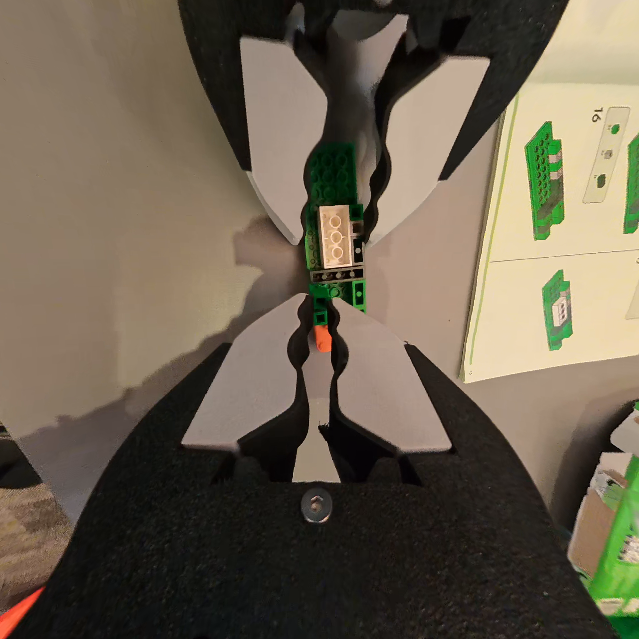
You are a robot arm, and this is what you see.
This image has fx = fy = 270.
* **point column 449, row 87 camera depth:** 8.3 cm
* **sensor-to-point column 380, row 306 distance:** 18.8 cm
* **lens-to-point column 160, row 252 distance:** 15.2 cm
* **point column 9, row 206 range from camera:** 13.3 cm
